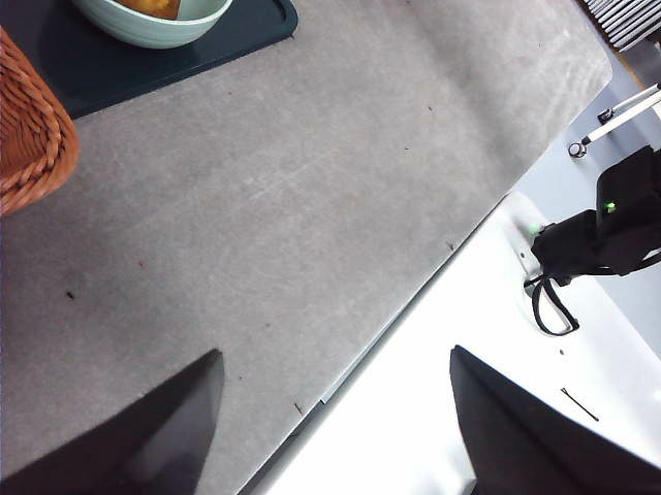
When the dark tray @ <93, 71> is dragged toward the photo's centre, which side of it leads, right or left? right
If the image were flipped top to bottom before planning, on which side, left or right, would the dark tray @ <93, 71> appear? left
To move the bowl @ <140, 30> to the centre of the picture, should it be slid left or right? right
